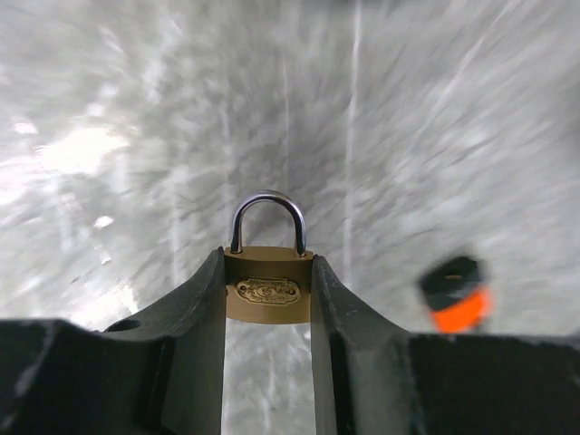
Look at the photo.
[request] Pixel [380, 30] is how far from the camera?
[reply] 8.1 inches
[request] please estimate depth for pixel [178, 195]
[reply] 7.6 inches
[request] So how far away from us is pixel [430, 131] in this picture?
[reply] 9.0 inches
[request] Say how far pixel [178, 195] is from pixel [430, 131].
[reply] 6.4 inches
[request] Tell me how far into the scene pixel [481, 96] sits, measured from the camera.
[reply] 9.2 inches
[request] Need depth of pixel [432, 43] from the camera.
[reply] 8.5 inches
